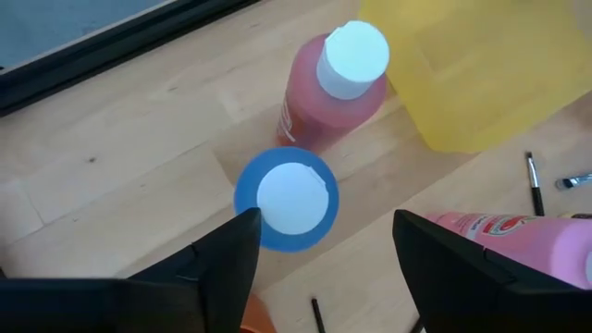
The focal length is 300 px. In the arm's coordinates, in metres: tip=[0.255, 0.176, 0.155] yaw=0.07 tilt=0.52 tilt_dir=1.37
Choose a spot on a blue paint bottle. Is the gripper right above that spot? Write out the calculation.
Blue paint bottle: at (286, 200)
Spot straight below the gripper: (317, 221)
Offset right in the picture ≈ -0.013 m
Offset up in the picture ≈ 0.008 m
Picture right, in the arm's axes = (cos(yaw), sin(yaw)) = (cos(0.07), sin(0.07)) = (0.998, 0.070)
Picture up, in the arm's axes = (-sin(yaw), cos(yaw)) = (-0.070, 0.998)
Move = offset right × picture right + offset up × picture up = -0.013 × (0.998, 0.070) + 0.008 × (-0.070, 0.998) = (-0.014, 0.007) m
Target = tip + move = (0.255, 0.176) + (-0.014, 0.007) = (0.241, 0.183) m
Distance to move = √((-0.014)² + 0.007²) = 0.016 m
Lined up (within 0.02 m)? 0.016 < 0.02, so yes
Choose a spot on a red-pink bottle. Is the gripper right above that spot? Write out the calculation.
Red-pink bottle: at (337, 88)
Spot straight below the gripper: (317, 221)
Offset right in the picture ≈ 0.010 m
Offset up in the picture ≈ 0.057 m
Picture right, in the arm's axes = (cos(yaw), sin(yaw)) = (cos(0.07), sin(0.07)) = (0.998, 0.070)
Picture up, in the arm's axes = (-sin(yaw), cos(yaw)) = (-0.070, 0.998)
Move = offset right × picture right + offset up × picture up = 0.010 × (0.998, 0.070) + 0.057 × (-0.070, 0.998) = (0.006, 0.058) m
Target = tip + move = (0.255, 0.176) + (0.006, 0.058) = (0.261, 0.234) m
Distance to move = √(0.006² + 0.058²) = 0.058 m
Lined up (within 0.02 m)? 0.058 ≥ 0.02, so no
